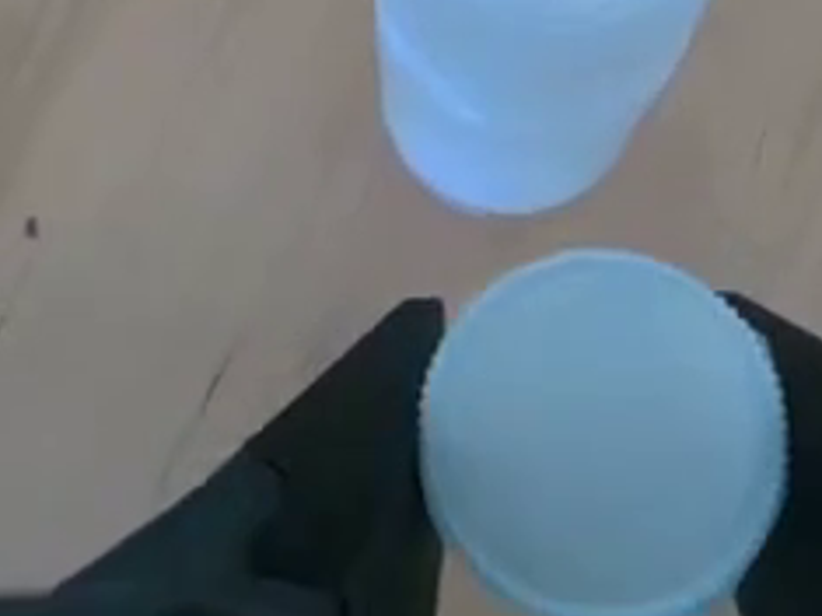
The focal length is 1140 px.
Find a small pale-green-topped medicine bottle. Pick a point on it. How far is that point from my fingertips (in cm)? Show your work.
Where the fingertips would meet: pixel (593, 345), depth ~ 10.9 cm
Small pale-green-topped medicine bottle: pixel (599, 435), depth ~ 8.0 cm
Ahead = object depth - fingertip depth = 8.0 - 10.9 = -2.9 cm
Right of the fingertips ~ -0.2 cm
Down from the fingertips ~ 0.2 cm
Straight-line distance = sqrt(ahead**2 + right**2 + down**2) = sqrt((-2.9)**2 + (-0.2)**2 + 0.2**2) = 2.9 cm
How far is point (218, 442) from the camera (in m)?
0.140
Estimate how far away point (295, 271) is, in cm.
14.6
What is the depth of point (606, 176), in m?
0.152
